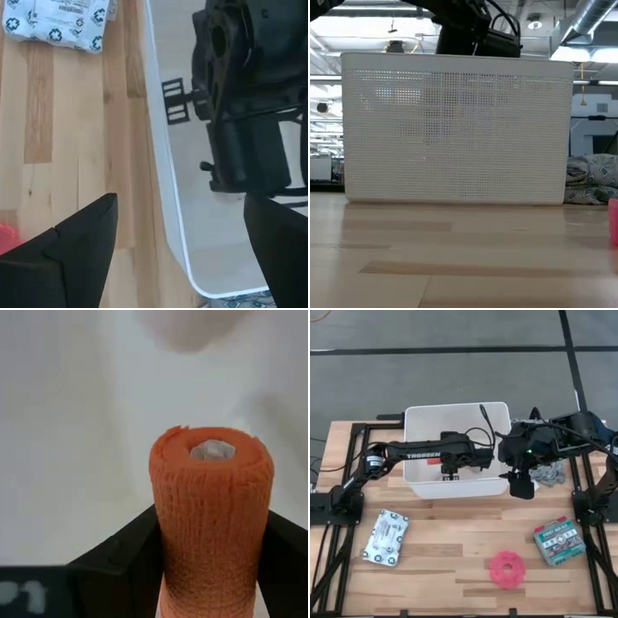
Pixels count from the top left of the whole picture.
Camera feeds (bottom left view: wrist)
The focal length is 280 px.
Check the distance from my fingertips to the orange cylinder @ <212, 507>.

About 3.7 cm

